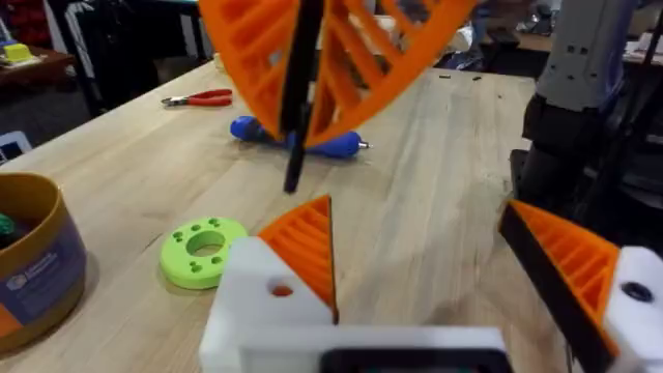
Input: In this photo, does the green disc near (x=203, y=249) lie less than 30 centimetres from the point the shot was taken from?
Output: No
Input: What distance is point (x=412, y=284) from the camera at? Tell me briefly.
Output: Estimated at 36.7 centimetres.
Input: Please tell me the depth of the blue screwdriver near (x=250, y=131) as seen from the camera. Tell me briefly.
Output: About 58.4 centimetres from the camera.
Input: Compare point (x=438, y=350) with the bucket near (x=41, y=258): which one is closer to the camera? Tell me briefly.
Output: Point (x=438, y=350), it seems.
Input: Please report the distance between the lens and point (x=569, y=128). Tell me briefly.
Output: Somewhere near 39.7 centimetres.
